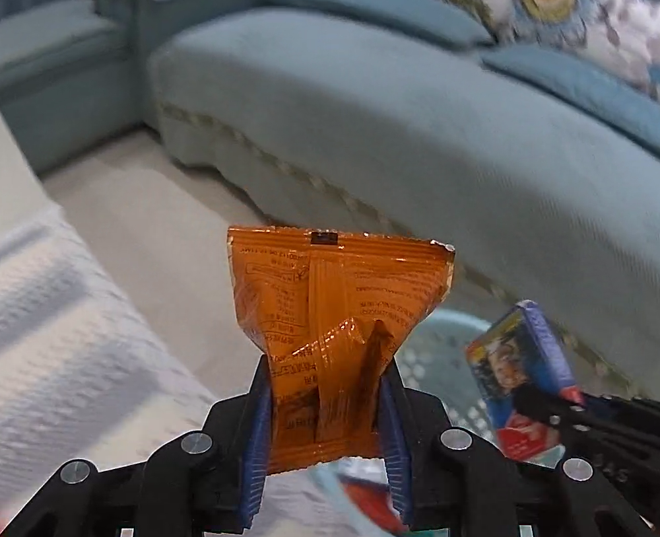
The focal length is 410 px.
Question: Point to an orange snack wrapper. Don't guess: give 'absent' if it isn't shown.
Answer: 334,317

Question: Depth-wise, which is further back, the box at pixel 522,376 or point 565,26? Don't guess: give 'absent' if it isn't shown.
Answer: point 565,26

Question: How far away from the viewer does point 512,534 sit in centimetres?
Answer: 5.2

